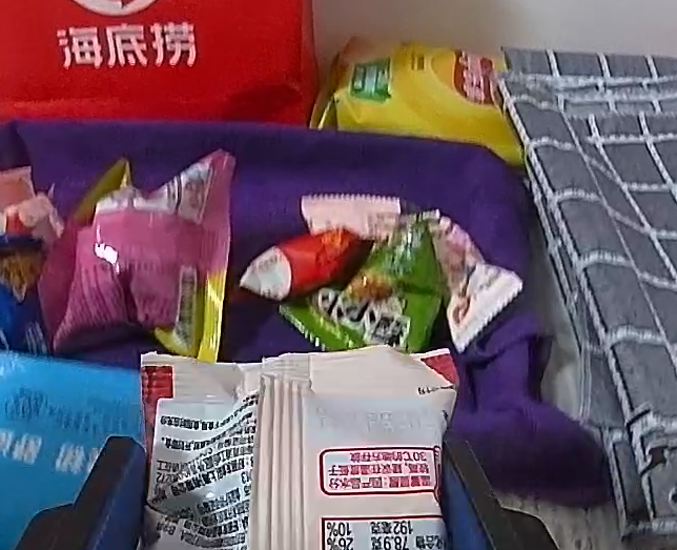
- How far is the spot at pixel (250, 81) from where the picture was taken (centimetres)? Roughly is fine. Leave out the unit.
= 38
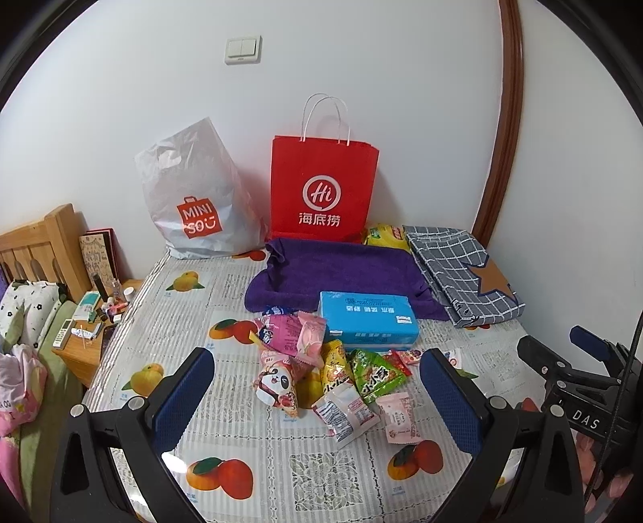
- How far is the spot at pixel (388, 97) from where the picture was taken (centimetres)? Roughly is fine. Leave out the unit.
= 50
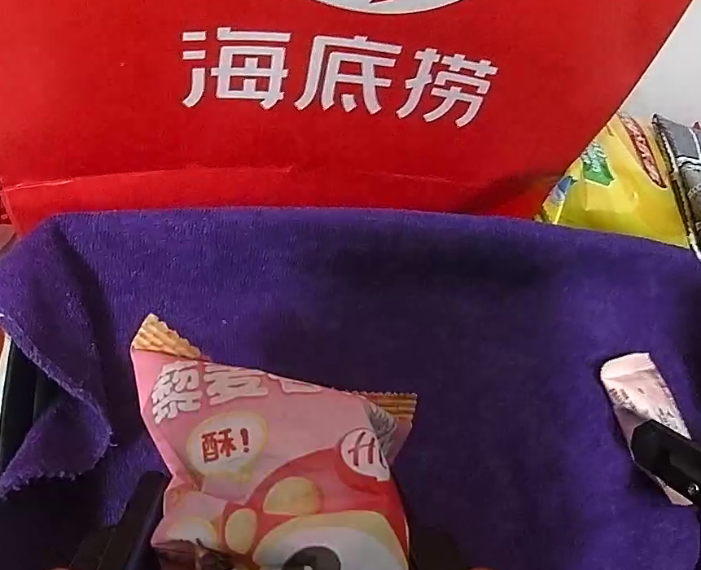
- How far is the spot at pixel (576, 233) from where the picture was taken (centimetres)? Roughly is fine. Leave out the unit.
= 22
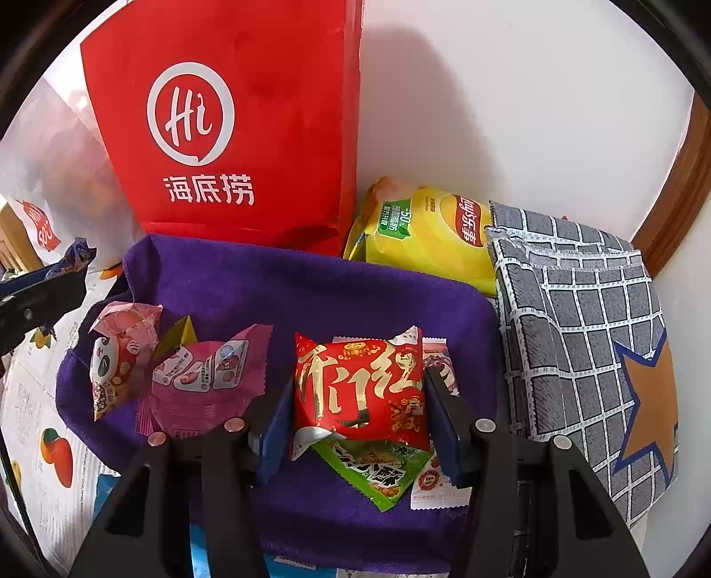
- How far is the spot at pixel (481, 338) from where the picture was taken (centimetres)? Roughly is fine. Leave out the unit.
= 18
